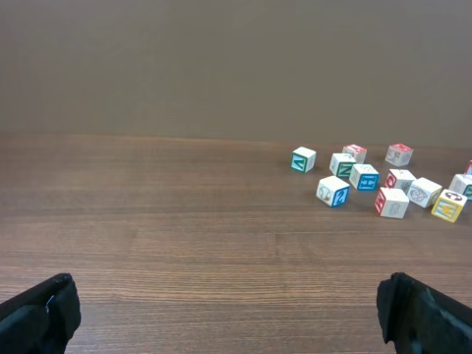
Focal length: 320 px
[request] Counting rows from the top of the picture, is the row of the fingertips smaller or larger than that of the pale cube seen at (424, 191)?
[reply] larger
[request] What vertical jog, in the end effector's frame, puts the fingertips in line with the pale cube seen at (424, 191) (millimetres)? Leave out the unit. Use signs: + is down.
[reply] 142
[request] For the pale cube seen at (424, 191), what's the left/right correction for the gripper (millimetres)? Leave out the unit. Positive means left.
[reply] -269
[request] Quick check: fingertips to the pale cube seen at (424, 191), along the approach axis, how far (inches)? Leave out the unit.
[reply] 12.8
